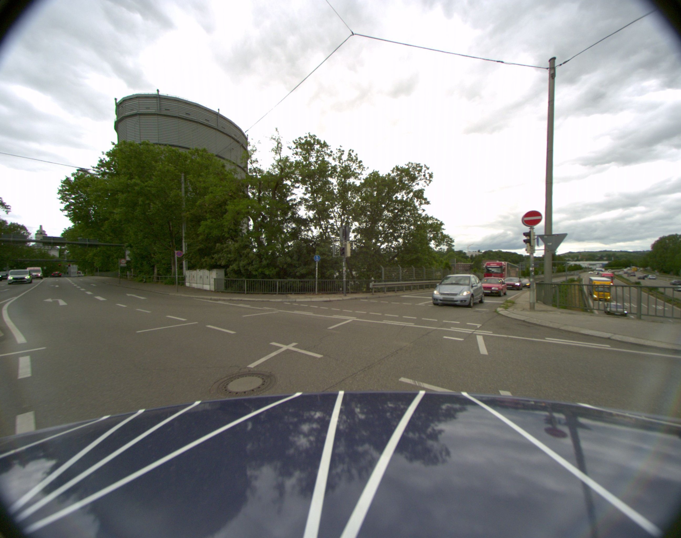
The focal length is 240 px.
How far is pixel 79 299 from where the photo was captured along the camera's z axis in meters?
14.8

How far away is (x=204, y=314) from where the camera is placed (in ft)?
31.9

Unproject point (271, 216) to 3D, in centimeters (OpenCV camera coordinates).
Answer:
(-589, -464, 2001)

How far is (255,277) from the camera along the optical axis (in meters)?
18.4

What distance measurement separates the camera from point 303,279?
17.6 m

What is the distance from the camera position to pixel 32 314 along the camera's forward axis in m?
10.0

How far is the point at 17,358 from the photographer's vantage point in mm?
4777

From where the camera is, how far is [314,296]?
53.1 ft

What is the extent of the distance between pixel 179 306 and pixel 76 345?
253 inches

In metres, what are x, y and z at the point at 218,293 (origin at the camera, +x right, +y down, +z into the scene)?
(-8.68, 1.50, 16.79)

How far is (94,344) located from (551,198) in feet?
58.4

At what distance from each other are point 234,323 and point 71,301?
13.6 meters

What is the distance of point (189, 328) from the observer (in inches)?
288

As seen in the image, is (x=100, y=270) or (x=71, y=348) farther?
(x=100, y=270)

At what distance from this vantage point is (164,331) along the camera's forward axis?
275 inches

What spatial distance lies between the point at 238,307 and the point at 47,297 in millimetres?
15240

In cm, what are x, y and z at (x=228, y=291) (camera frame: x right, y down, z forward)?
(-813, 141, 1710)

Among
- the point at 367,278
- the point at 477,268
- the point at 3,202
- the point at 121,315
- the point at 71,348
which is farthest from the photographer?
the point at 477,268

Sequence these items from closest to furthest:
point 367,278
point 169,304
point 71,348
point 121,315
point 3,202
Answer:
1. point 71,348
2. point 121,315
3. point 169,304
4. point 367,278
5. point 3,202

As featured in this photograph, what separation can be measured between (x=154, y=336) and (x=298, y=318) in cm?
427

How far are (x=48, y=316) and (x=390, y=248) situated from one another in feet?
78.9
